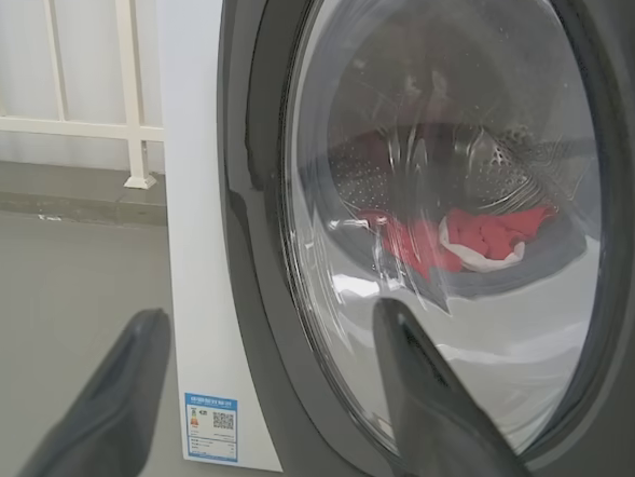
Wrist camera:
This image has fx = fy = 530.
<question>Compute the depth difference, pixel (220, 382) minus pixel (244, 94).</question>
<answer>192 mm</answer>
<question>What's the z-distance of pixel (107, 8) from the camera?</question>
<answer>1029 mm</answer>
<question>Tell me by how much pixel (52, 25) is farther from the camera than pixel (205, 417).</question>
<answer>416 mm</answer>
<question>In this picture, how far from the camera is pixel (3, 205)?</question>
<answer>1175 mm</answer>
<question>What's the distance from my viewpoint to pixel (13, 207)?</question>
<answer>1177 mm</answer>
